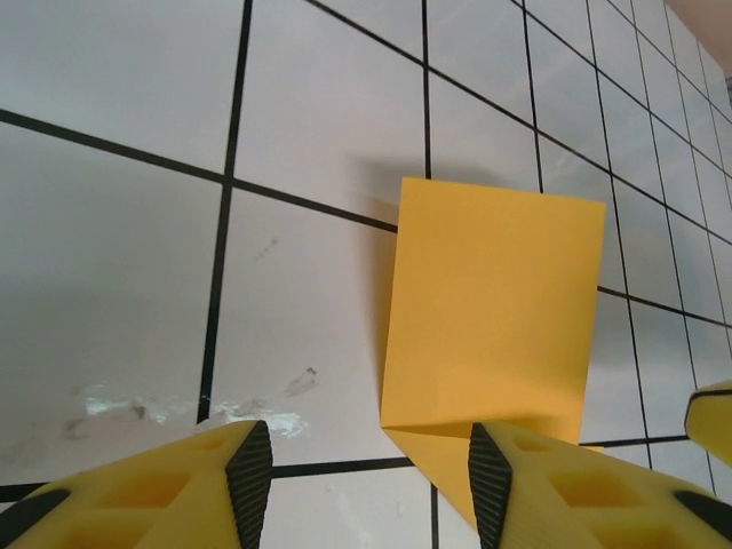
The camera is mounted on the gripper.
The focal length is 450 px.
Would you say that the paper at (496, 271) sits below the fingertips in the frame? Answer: No.
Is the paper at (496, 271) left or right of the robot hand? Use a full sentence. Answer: To bring the tool in line with the paper at (496, 271), nudge it right.
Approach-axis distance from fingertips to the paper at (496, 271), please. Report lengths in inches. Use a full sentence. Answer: For the fingertips to be even with the paper at (496, 271), the arm must advance 4.0 inches.
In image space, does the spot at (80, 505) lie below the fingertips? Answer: Yes.
